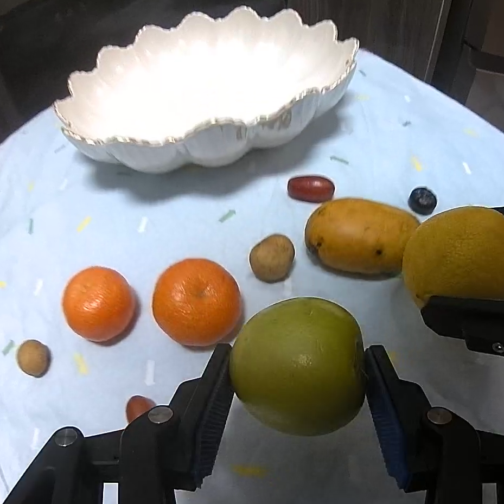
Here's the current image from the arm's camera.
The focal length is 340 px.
Comparing closeness to the camera, which of these claims is a mistake: the green fruit seen at (298,377) is nearer or the blueberry seen at (422,198) is nearer?
The blueberry is nearer.
In image pixel coordinates, with x growing rightward, does the green fruit seen at (298,377) have a smaller x value than the blueberry seen at (422,198)?
Yes.
What sign is the blueberry seen at (422,198)'s horizontal offset from centre if rightward counts as positive, negative or positive?
Positive.
